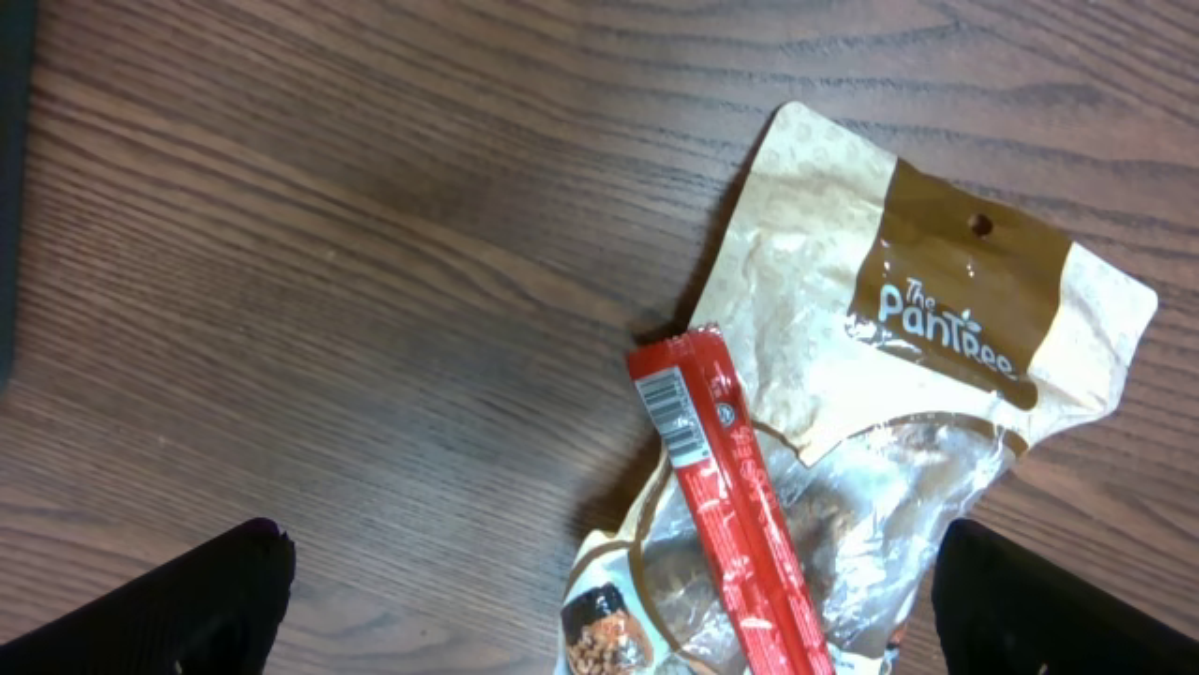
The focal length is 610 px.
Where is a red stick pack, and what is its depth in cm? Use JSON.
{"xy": [684, 375], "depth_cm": 20.2}
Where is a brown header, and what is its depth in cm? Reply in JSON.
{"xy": [960, 274], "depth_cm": 19.4}
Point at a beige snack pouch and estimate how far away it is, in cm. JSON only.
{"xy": [933, 329], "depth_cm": 19.2}
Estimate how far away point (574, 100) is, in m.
0.195
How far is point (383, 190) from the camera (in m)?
0.203
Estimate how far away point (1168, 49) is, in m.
0.190
